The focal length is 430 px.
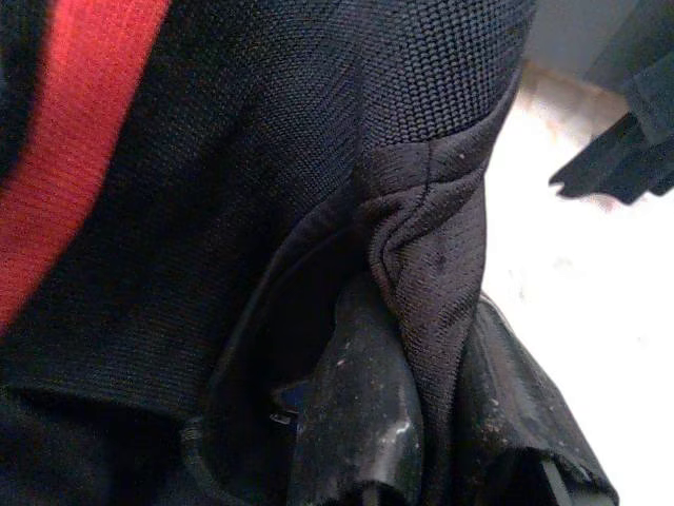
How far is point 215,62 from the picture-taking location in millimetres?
74

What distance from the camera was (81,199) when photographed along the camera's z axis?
0.071 meters

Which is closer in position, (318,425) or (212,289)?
(318,425)

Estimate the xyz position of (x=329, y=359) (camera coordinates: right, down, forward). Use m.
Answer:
(-0.002, 0.017, 0.064)

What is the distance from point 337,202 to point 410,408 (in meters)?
0.046

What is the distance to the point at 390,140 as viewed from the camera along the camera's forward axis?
0.222 ft

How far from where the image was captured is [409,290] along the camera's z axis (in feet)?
0.211

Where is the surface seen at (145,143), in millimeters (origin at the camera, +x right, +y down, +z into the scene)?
(-34, -18, 73)

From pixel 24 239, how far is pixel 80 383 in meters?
0.035

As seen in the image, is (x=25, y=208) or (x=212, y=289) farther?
(x=212, y=289)

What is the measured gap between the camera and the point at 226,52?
0.244 feet

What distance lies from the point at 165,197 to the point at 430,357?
0.185ft

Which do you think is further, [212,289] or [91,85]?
[212,289]

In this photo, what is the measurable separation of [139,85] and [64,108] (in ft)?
0.037

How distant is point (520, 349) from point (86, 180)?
0.074m

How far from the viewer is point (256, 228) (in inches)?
3.81

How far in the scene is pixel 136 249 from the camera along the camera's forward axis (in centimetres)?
8.4

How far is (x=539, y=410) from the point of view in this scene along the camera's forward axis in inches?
2.20

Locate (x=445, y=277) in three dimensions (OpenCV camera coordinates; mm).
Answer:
(16, 5, 63)

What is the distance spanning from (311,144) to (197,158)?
0.88 inches

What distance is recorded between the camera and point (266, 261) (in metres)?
0.100
